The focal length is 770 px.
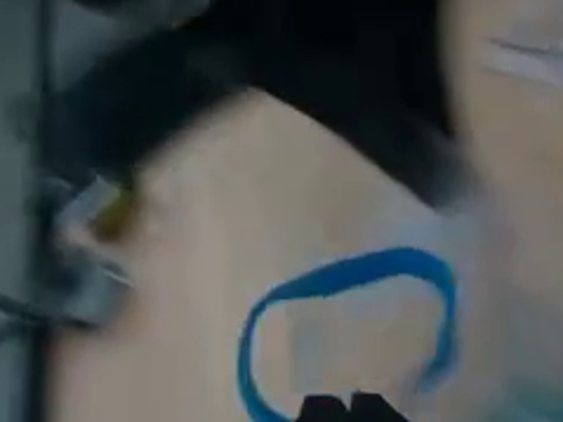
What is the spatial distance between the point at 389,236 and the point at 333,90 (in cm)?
27.1

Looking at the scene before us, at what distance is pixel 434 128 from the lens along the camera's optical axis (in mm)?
223

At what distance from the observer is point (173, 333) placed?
0.556 meters

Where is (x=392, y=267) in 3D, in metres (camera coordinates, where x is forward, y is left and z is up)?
(0.459, -0.067, -0.035)

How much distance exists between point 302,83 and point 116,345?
1.409 feet

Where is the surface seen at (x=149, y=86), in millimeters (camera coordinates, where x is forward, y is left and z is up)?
(173, 29, 27)

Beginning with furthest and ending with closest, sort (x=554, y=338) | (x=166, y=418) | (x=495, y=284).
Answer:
(x=166, y=418) > (x=495, y=284) > (x=554, y=338)

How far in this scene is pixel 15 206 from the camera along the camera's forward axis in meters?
2.373

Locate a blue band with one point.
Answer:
(342,326)

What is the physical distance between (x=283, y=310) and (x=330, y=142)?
0.423 feet

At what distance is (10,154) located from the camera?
256.6 cm

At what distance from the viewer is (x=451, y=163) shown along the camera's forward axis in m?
0.229

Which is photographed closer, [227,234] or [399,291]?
[399,291]

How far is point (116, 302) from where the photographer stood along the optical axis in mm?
618

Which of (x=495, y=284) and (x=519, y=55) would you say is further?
(x=519, y=55)

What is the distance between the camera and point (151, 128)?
0.174 metres

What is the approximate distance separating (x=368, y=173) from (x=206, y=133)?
191 mm

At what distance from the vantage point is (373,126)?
0.717 feet
